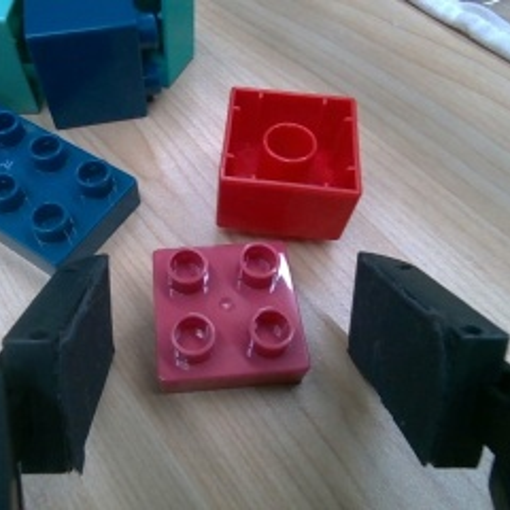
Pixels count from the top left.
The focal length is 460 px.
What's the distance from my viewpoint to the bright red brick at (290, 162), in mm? 107 mm
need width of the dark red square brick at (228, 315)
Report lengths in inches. 1.2 in
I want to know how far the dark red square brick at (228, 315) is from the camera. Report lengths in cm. 10.1 cm
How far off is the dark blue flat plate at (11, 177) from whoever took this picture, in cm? 11.6 cm
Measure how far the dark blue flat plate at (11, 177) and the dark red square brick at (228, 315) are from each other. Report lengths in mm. 64 mm
